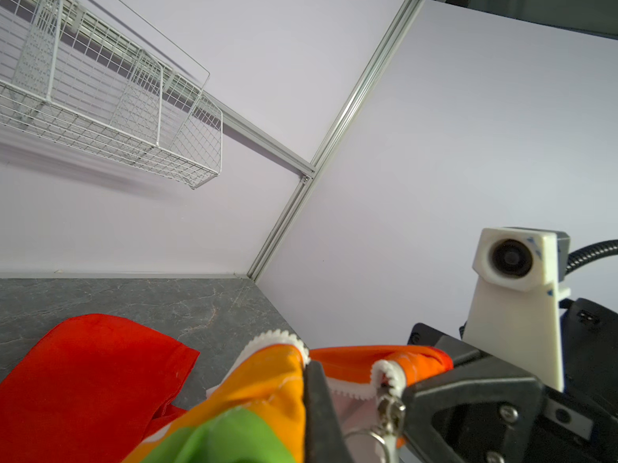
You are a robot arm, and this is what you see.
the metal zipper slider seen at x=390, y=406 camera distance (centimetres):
10.5
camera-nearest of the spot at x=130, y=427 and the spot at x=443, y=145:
spot at x=130, y=427
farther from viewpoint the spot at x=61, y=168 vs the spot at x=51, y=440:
spot at x=61, y=168
